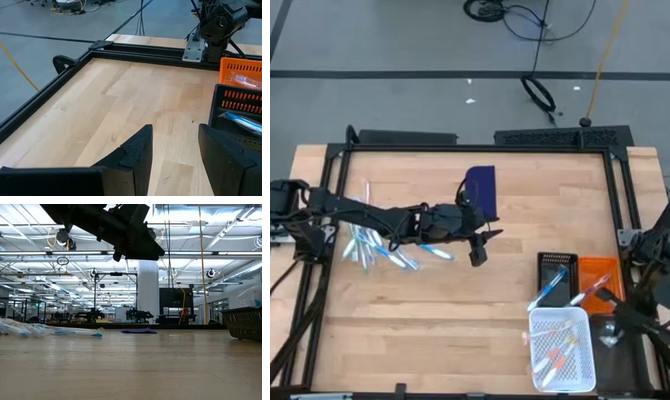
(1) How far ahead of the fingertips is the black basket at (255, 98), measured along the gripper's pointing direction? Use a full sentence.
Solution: Ignoring sideways offset, the black basket at (255, 98) is ahead of the fingertips along the gripper's pointing direction by 0.208 m.
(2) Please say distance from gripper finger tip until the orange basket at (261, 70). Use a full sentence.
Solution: The orange basket at (261, 70) is located 0.372 m from the end effector's fingertips.
